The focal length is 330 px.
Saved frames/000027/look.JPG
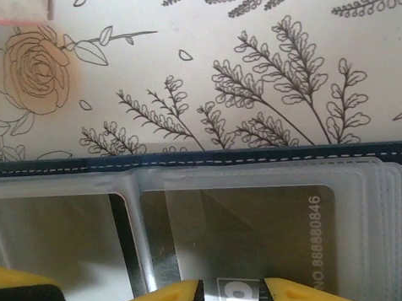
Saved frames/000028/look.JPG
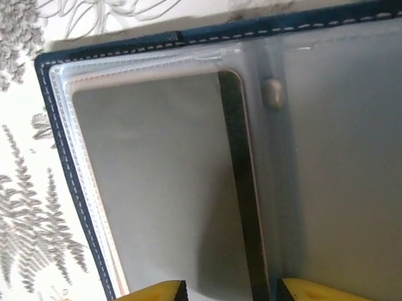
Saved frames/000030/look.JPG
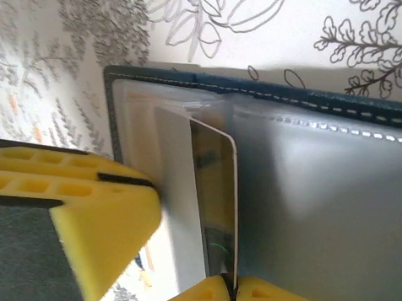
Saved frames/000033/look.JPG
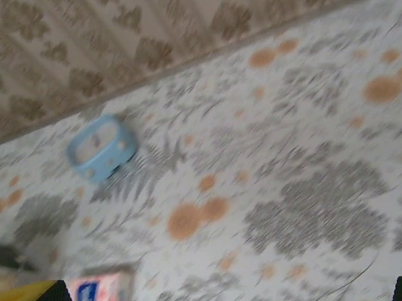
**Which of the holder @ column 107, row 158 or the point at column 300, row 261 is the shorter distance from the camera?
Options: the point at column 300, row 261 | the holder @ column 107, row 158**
the point at column 300, row 261

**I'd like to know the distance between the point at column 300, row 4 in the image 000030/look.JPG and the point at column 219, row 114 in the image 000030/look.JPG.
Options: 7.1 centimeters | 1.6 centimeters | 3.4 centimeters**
3.4 centimeters

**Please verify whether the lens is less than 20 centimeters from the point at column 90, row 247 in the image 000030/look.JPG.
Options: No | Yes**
Yes

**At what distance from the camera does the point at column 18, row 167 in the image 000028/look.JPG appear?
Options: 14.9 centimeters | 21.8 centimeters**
14.9 centimeters

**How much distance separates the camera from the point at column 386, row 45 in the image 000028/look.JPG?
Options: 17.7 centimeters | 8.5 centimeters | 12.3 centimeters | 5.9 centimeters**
5.9 centimeters

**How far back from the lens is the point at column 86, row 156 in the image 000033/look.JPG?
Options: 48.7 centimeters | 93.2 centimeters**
48.7 centimeters

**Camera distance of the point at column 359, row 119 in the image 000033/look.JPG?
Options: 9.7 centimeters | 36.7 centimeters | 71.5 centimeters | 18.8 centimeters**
36.7 centimeters

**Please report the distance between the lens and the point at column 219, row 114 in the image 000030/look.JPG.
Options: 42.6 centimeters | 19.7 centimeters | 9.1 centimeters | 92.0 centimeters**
9.1 centimeters

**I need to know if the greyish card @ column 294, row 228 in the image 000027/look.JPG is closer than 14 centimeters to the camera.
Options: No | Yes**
Yes

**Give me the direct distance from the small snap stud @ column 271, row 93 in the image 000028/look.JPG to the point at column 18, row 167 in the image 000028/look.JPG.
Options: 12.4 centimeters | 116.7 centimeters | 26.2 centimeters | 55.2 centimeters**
12.4 centimeters

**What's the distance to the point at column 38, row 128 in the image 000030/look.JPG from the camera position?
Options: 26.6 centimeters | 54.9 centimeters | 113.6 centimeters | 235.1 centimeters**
26.6 centimeters

